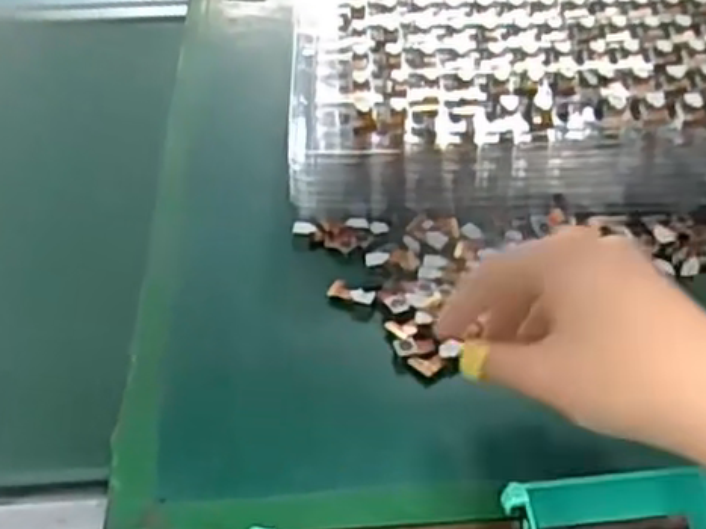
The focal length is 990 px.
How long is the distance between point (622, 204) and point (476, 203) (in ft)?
0.241

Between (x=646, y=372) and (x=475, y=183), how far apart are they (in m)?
0.211

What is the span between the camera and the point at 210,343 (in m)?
0.429

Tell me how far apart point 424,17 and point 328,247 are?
0.508 ft

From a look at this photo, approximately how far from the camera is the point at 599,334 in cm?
31.5

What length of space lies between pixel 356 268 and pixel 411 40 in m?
0.143

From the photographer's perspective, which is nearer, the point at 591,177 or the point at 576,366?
the point at 576,366

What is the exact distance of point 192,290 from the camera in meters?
0.452

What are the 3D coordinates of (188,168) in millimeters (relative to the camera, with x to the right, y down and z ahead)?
(-88, -52, 532)

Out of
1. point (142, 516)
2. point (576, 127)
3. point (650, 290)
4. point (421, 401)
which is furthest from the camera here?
point (576, 127)

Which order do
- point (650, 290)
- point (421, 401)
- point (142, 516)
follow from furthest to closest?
point (421, 401)
point (142, 516)
point (650, 290)

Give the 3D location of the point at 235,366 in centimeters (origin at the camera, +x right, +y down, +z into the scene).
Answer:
(-5.0, 4.3, 42.2)

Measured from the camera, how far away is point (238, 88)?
598 millimetres

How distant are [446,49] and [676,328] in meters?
0.264

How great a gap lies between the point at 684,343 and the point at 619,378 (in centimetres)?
2.2

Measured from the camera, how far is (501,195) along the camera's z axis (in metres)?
0.499

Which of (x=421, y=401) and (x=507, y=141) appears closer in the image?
(x=421, y=401)

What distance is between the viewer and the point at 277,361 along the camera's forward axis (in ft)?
1.399

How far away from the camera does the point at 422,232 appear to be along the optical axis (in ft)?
1.586

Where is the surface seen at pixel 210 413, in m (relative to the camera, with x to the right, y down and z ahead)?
(-0.057, 0.060, 0.404)

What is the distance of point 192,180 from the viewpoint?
52.5 cm

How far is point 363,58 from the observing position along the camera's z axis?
526 mm

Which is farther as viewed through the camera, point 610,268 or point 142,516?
point 142,516
